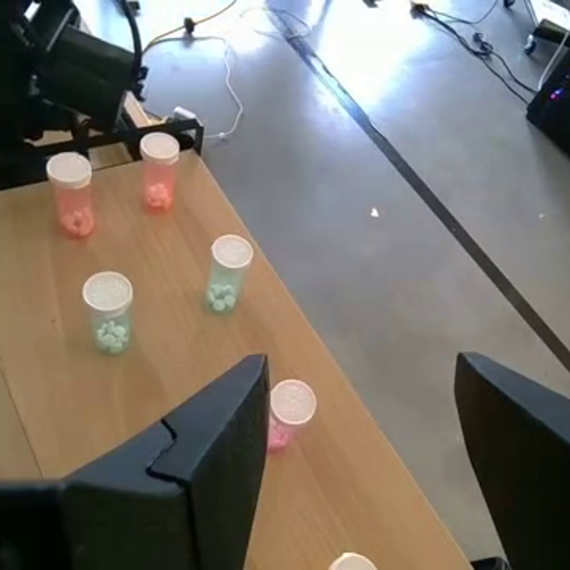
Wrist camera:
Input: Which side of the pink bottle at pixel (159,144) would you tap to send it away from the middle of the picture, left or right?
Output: Right
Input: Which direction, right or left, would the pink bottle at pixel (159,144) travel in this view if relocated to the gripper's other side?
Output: Right
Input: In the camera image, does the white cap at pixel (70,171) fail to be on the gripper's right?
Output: Yes
